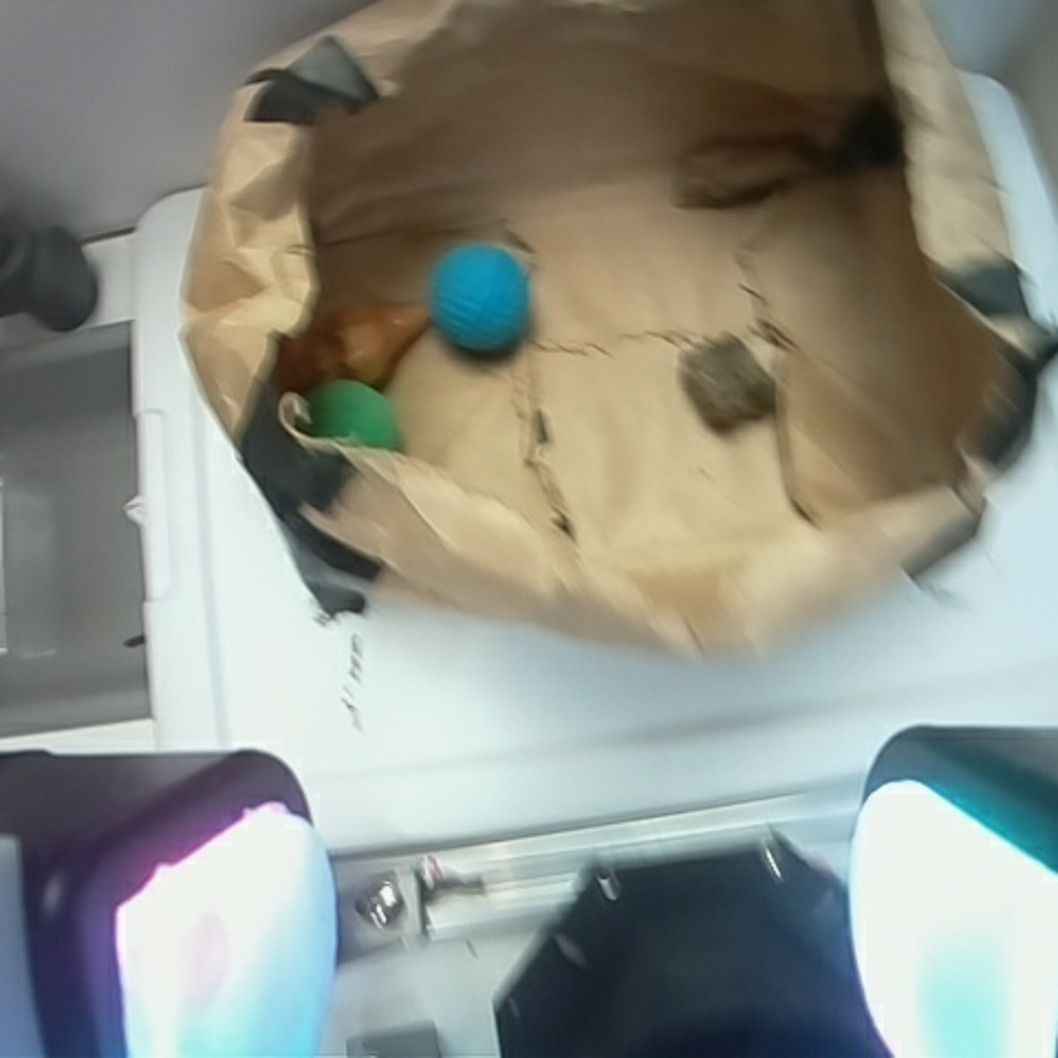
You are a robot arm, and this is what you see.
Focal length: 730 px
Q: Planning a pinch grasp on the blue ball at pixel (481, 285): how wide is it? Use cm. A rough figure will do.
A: Looks like 4 cm.
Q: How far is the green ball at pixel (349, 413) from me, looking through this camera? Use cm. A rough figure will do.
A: It's 27 cm away.
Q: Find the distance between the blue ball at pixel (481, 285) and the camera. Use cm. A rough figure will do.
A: About 27 cm.
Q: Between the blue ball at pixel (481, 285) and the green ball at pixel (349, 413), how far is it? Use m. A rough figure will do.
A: Just about 0.07 m.
